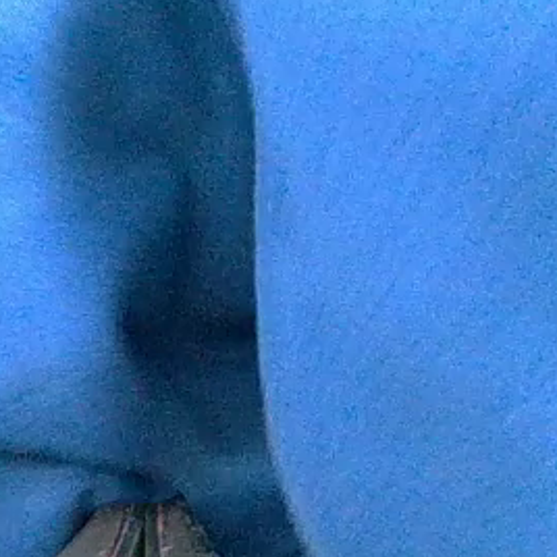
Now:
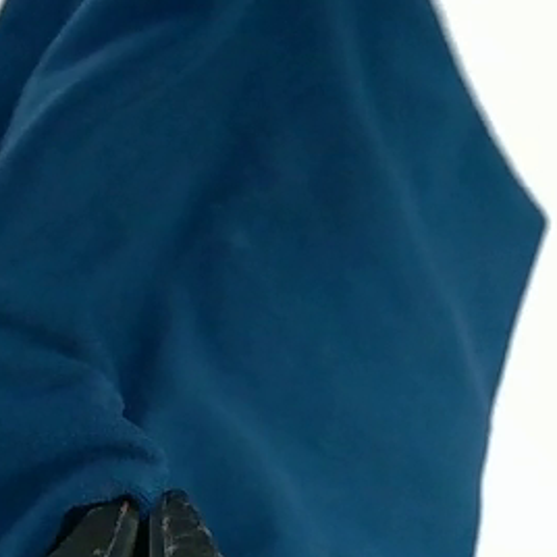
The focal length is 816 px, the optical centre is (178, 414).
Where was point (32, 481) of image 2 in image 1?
moved
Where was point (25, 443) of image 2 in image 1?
moved
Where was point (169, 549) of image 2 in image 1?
on the gripper
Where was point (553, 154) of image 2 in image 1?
out of view
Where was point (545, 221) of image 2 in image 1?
out of view
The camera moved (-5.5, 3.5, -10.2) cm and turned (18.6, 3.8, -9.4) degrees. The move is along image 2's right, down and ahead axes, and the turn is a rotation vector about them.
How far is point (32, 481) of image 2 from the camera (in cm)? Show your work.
In image 1: it moved, so can't triangulate
Depth ≈ 14.3 cm
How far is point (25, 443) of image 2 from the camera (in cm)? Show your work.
In image 1: it moved, so can't triangulate
Depth ≈ 14.4 cm
